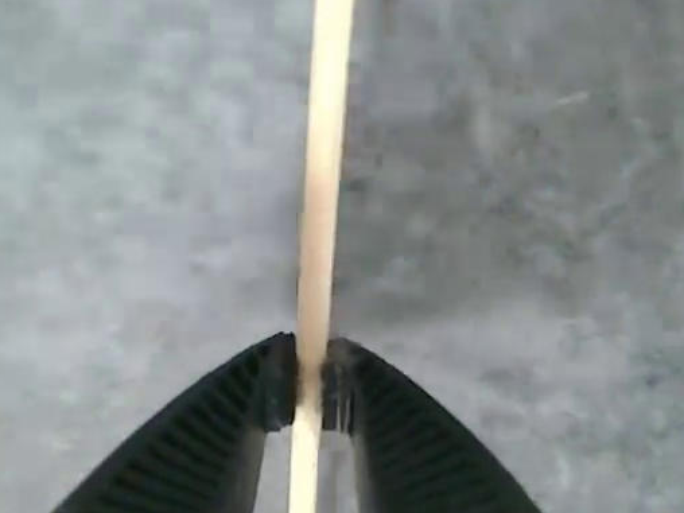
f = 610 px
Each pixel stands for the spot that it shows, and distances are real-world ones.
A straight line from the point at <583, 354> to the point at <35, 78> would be 5.0 in long.
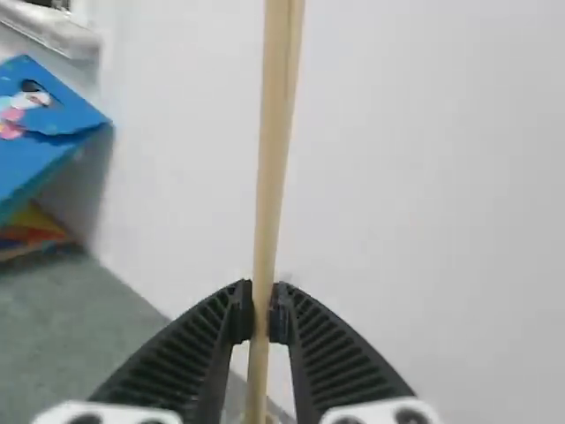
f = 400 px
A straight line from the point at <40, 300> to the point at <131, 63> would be 11.4 in long.
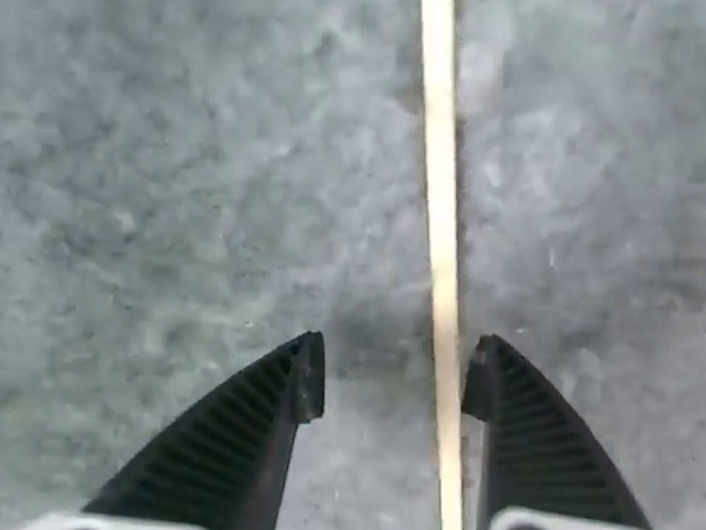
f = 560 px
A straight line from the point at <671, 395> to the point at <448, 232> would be 2.9 in long.
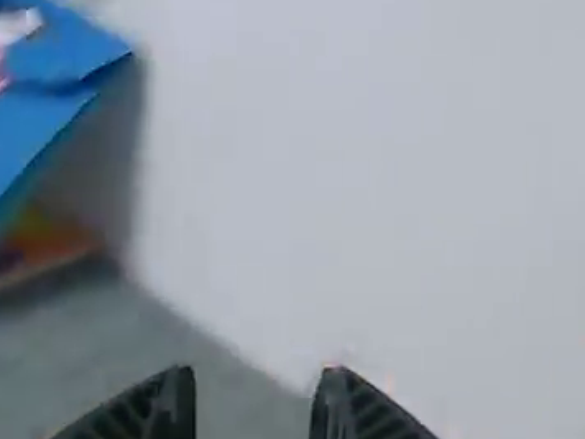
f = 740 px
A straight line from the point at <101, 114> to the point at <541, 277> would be 13.6 in long.
